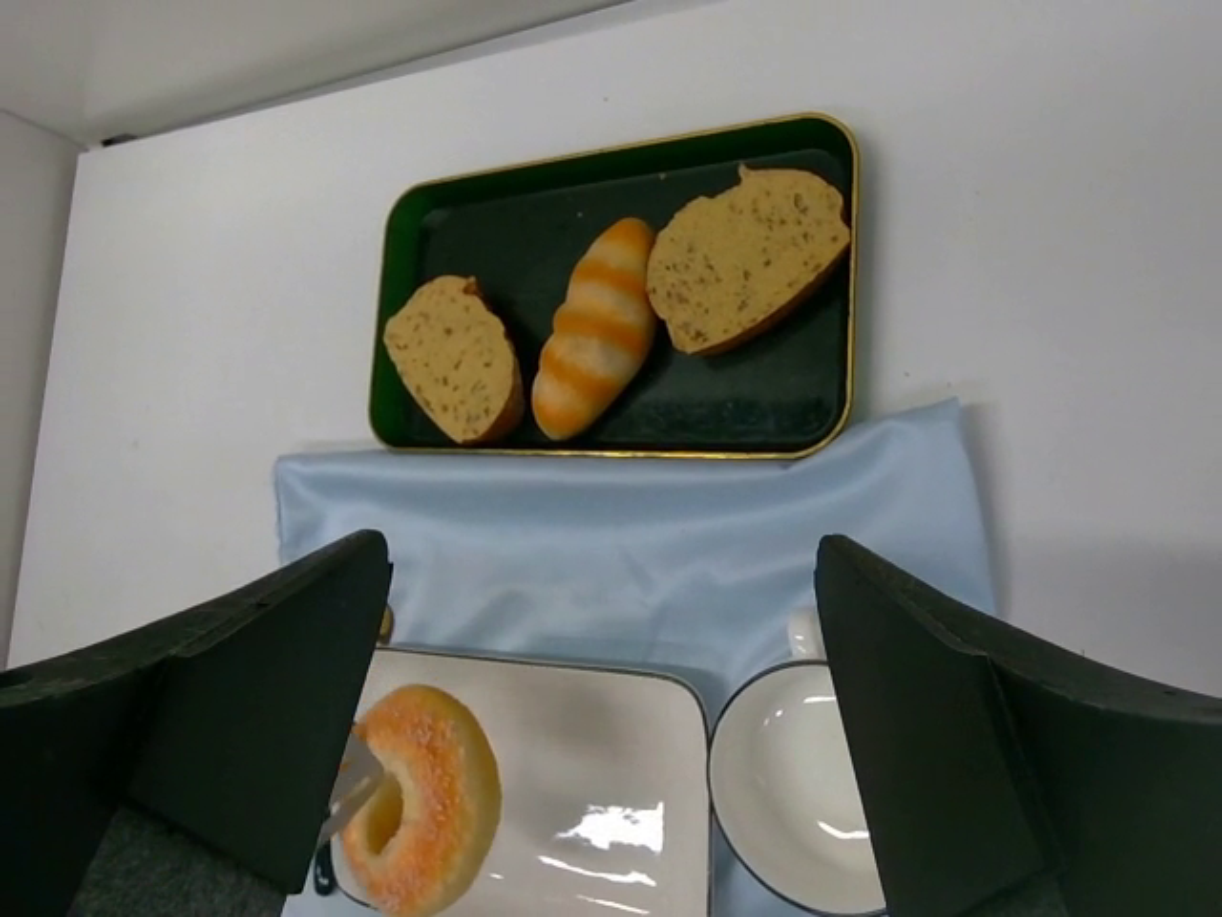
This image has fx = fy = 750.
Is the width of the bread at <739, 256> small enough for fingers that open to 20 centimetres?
yes

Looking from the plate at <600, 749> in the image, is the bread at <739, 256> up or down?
up

